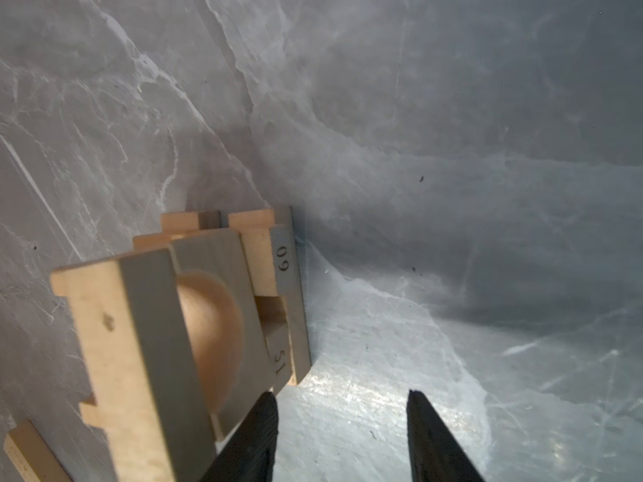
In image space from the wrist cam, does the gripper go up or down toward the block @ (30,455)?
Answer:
down
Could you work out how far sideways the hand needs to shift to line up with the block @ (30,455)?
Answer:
263mm to the left
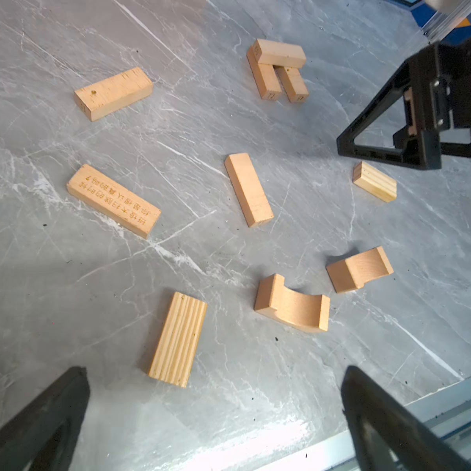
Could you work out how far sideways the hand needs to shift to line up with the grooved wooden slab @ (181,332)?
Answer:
24mm to the left
